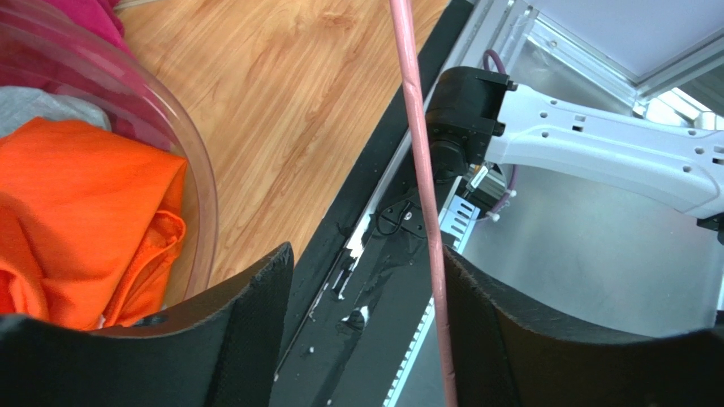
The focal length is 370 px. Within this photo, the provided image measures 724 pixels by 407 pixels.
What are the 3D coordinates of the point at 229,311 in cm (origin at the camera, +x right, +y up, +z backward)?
(-3.1, -2.4, -8.3)

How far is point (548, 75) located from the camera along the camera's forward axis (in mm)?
544

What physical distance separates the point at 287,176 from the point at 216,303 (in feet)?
1.146

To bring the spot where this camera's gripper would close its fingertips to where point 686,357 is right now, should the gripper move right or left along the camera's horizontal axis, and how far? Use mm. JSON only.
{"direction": "right", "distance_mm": 35}

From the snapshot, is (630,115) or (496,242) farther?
(630,115)

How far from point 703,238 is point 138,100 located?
0.769 m

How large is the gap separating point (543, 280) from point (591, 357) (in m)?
0.464

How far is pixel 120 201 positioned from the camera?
0.293m

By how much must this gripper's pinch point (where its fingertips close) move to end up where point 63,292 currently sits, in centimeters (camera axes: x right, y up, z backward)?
(-21.7, -4.2, -11.1)

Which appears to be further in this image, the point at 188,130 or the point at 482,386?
the point at 188,130

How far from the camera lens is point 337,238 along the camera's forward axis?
1.415ft

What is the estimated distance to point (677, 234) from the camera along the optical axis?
52.8 centimetres

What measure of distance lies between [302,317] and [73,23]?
33.6 cm

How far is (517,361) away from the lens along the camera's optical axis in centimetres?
7.3

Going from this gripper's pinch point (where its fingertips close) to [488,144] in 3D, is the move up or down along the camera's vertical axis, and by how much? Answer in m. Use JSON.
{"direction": "up", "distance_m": 0.076}

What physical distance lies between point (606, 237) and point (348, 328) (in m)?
0.373

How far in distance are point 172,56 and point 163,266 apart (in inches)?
9.93

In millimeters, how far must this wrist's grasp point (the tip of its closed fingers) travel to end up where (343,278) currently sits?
274

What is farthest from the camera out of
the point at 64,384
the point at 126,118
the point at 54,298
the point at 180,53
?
the point at 180,53

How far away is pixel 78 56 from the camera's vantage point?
32.5 centimetres

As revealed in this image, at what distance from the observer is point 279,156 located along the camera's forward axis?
1.410 ft

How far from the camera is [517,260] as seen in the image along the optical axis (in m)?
0.463

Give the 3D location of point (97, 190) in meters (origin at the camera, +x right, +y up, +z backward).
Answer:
(-0.217, 0.013, -0.292)

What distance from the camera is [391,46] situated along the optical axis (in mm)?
495

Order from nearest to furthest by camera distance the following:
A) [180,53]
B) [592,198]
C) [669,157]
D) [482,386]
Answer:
[482,386]
[669,157]
[180,53]
[592,198]

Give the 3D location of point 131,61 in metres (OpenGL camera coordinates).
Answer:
(-0.194, 0.121, -0.300)

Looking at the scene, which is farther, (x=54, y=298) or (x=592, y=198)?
(x=592, y=198)
